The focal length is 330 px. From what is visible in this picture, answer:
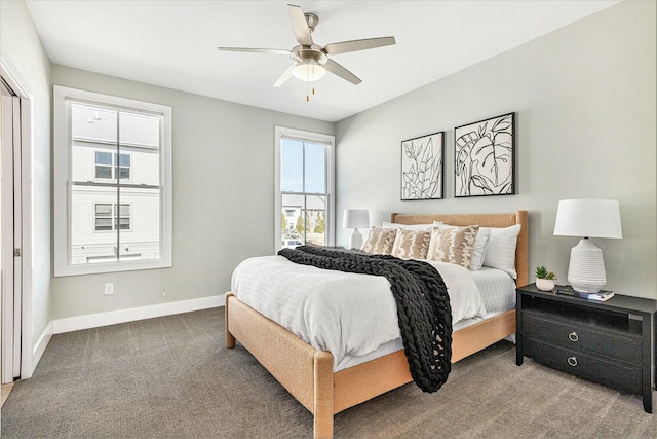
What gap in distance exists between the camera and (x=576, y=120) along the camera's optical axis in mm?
2662

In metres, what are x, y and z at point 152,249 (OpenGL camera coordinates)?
(-2.11, -0.36, -3.93)

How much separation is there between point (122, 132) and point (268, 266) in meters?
2.64

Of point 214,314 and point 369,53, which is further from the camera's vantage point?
point 214,314

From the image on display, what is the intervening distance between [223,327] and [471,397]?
2465 millimetres

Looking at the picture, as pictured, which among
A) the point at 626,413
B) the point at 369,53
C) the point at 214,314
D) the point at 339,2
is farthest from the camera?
the point at 214,314

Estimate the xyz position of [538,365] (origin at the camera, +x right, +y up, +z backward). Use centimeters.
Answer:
(165, -114, -257)

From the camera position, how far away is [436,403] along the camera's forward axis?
2049 millimetres

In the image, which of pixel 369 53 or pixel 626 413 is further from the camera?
pixel 369 53

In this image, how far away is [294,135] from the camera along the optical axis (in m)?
4.98

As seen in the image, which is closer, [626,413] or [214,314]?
[626,413]

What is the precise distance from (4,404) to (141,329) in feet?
4.57

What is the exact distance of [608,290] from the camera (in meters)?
2.50

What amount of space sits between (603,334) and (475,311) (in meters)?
0.77

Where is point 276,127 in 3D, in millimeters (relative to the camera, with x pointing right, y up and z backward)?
(-755, 1331, -4781)

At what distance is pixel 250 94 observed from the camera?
4148 millimetres

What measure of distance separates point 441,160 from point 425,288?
2.05 metres

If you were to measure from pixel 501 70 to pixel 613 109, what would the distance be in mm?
1039

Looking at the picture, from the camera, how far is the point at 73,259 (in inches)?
137

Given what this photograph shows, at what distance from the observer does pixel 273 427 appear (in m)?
1.83

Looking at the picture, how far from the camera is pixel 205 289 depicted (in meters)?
4.24

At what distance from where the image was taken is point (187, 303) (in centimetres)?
407

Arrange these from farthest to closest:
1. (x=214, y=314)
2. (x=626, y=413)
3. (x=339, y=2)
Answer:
(x=214, y=314) > (x=339, y=2) > (x=626, y=413)
